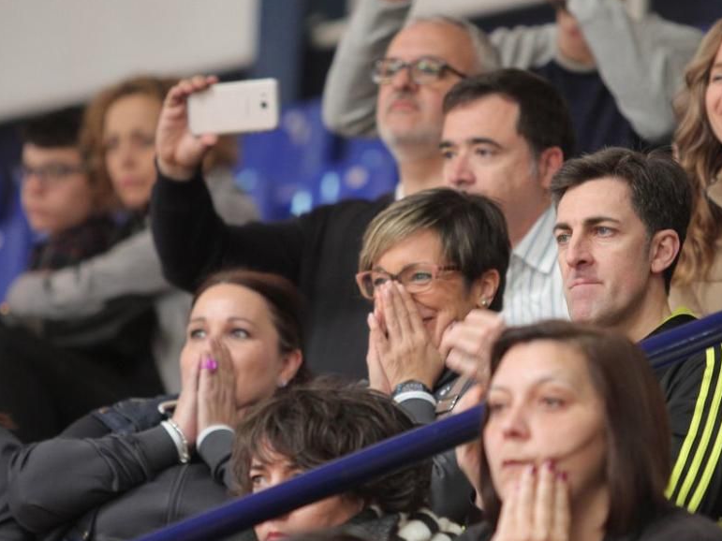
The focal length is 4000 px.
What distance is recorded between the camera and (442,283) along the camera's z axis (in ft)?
22.1

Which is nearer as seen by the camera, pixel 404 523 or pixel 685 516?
pixel 685 516

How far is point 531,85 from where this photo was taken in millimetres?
7773

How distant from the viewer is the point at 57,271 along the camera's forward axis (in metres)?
9.87

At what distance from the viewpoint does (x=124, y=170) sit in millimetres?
9901

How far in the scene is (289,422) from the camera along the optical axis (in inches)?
227

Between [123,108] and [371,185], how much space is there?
1.19m

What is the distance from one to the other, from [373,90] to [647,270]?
123 inches

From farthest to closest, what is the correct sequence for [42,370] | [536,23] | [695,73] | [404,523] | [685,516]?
[536,23], [42,370], [695,73], [404,523], [685,516]

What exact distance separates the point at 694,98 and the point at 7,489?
4.96 feet

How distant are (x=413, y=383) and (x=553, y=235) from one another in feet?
2.70

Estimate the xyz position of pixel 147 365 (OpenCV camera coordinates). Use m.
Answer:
(-0.50, 0.22, 9.44)

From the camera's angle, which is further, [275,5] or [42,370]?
[275,5]

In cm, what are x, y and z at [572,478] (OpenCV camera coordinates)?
(24, 24, 463)

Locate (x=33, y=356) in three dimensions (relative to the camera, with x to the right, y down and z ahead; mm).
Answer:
(-723, 189, 8838)

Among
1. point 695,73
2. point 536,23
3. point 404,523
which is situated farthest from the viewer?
point 536,23

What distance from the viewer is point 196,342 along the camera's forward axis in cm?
708

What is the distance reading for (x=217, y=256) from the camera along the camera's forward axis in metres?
8.30

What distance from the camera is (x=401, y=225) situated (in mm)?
6820

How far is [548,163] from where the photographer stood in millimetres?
7772

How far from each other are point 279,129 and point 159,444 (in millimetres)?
5919

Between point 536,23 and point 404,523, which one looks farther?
point 536,23

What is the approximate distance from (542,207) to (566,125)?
0.21 meters
